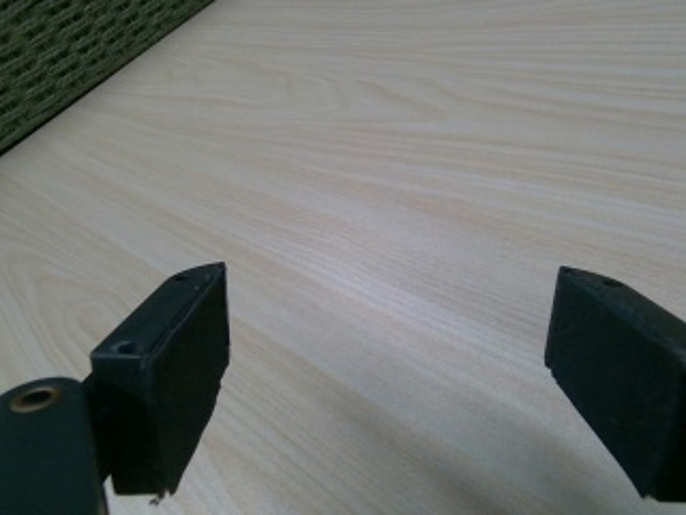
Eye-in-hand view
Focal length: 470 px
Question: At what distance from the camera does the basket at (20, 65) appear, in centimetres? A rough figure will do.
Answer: roughly 37 cm

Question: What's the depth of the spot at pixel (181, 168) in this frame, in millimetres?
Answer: roughly 269 mm

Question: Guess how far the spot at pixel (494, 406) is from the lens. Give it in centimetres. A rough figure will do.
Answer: roughly 13 cm

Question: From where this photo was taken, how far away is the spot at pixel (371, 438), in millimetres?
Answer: roughly 134 mm

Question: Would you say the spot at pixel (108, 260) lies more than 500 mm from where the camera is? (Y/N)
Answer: N

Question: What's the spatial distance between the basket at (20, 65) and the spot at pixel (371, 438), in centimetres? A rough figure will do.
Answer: roughly 41 cm

